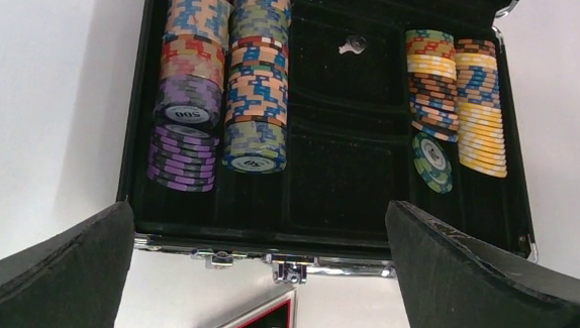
Point to the briefcase. If it isn't there, say "absent".
x=340, y=170
